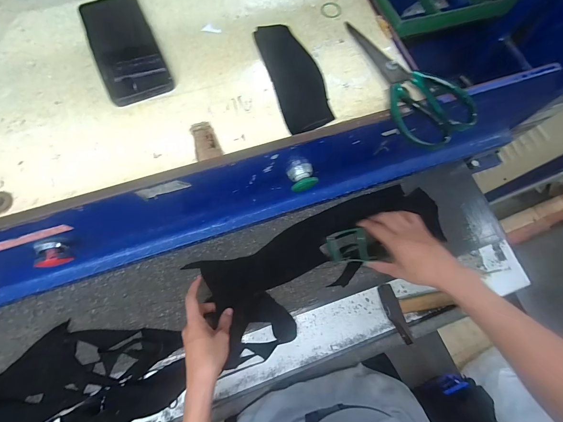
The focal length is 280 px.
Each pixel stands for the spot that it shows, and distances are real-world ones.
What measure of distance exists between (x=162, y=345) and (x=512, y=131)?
80.6 centimetres

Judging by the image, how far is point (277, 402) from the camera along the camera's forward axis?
1.464 feet

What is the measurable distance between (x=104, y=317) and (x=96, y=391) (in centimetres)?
12.1

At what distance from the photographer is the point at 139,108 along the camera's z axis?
0.328 metres

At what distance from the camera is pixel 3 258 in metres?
0.343

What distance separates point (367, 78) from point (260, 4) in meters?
0.187

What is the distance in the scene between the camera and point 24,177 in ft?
0.958

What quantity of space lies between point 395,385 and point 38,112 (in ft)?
2.270

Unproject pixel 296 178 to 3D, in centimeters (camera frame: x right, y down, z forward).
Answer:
(2.0, -4.5, 39.0)

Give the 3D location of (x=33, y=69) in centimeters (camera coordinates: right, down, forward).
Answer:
(-30.2, -17.2, 33.3)

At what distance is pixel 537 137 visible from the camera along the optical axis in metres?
1.141

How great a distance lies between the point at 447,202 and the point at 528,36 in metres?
0.329

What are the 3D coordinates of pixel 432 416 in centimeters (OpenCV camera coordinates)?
(61.3, 83.8, 116.1)

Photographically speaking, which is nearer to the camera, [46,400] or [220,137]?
[220,137]

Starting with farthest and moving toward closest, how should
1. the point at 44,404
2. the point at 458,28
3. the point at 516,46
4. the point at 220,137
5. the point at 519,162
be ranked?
1. the point at 519,162
2. the point at 458,28
3. the point at 516,46
4. the point at 44,404
5. the point at 220,137

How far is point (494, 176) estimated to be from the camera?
1.352 meters

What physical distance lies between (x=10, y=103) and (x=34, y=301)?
1.239 feet

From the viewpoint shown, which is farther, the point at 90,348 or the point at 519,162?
the point at 519,162

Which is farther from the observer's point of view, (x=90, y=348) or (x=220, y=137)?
(x=90, y=348)

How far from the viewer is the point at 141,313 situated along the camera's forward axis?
52.6 centimetres

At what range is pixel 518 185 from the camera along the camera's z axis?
1.295 metres

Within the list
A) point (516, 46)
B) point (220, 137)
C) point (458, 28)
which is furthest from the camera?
point (458, 28)

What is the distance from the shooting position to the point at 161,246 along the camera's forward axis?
1.538 ft
